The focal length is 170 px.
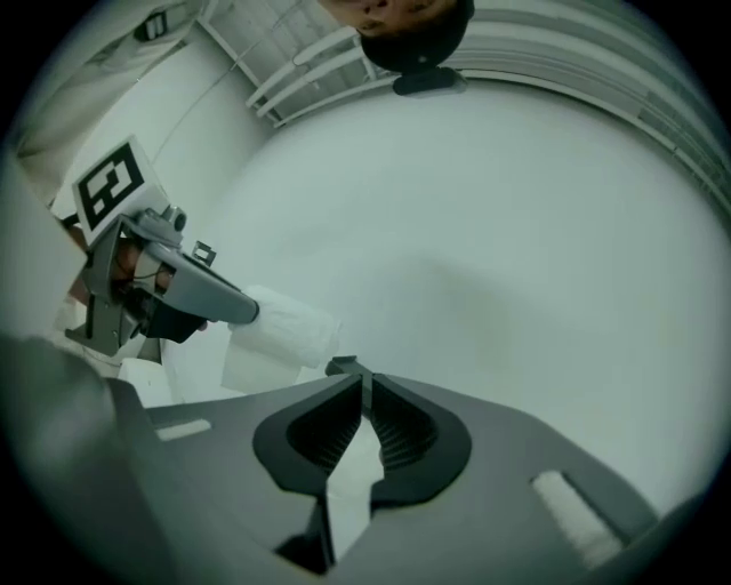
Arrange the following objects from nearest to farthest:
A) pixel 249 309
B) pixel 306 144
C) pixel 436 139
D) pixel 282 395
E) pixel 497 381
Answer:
pixel 282 395 → pixel 249 309 → pixel 497 381 → pixel 436 139 → pixel 306 144

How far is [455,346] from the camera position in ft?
0.797

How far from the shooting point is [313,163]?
608 mm

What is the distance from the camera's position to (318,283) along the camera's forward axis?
377mm

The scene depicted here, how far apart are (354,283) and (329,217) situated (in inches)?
8.62

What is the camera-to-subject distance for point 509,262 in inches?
9.70

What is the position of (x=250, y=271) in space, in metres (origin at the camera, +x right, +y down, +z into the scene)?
(-0.386, -0.063, 0.509)

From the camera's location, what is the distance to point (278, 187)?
2.148ft

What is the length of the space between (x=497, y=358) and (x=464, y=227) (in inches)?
9.33

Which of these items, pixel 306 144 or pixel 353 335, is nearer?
pixel 353 335

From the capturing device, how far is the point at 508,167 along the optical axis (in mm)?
297

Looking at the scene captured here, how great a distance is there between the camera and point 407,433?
0.067 metres

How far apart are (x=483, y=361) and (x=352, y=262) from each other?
11.84 inches

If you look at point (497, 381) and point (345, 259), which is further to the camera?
point (345, 259)

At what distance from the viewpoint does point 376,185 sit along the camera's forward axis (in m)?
0.415

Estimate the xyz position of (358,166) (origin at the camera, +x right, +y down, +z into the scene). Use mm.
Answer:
(-28, -395, 478)

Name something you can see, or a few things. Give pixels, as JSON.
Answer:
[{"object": "loose sheet", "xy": [247, 363]}]

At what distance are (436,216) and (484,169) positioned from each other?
0.200 m
